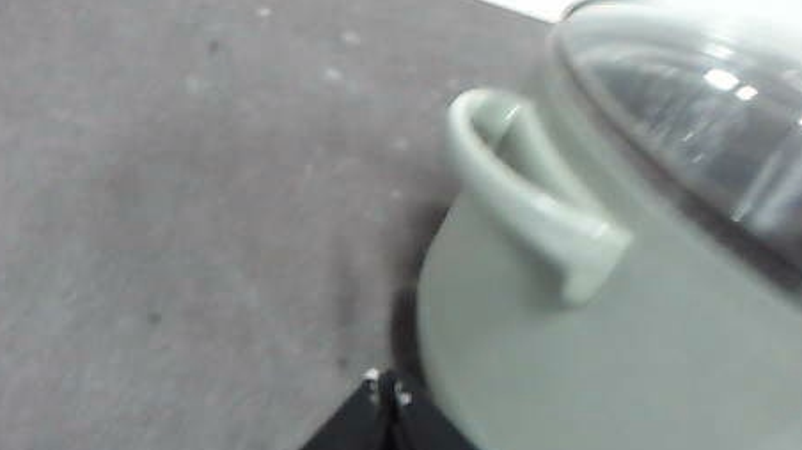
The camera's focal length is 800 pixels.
Q: How far does the hand have to reach forward to get level with the pot at pixel [680, 289]?
A: 6.9 centimeters
Q: Identify whether the pot at pixel [680, 289] is left or right of the gripper in the image.
A: right
